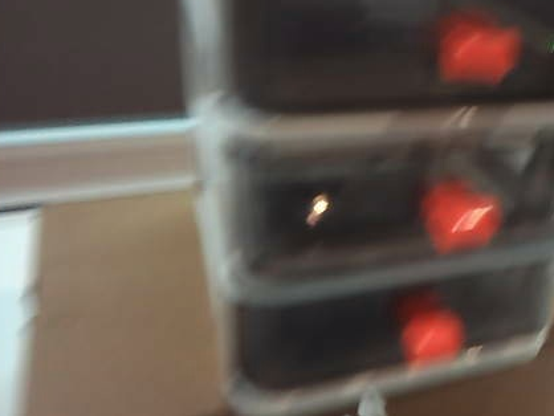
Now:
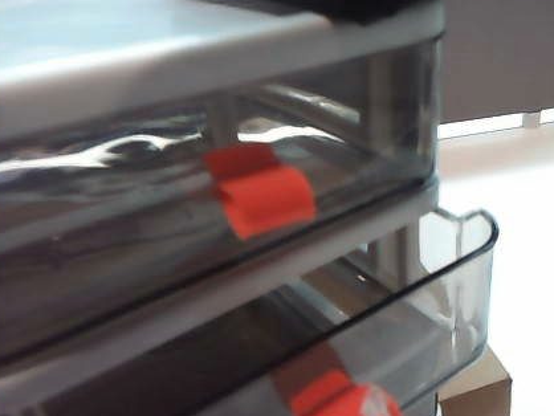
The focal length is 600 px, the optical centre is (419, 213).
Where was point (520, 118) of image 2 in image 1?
hidden
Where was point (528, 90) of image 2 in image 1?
hidden
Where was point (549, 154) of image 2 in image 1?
hidden
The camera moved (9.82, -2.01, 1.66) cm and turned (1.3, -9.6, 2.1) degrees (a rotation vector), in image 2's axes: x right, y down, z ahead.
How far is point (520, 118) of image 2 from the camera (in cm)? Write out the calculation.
In image 1: hidden, so can't triangulate
Depth ≈ 76.9 cm
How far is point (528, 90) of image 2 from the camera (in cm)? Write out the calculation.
In image 1: hidden, so can't triangulate
Depth ≈ 70.4 cm
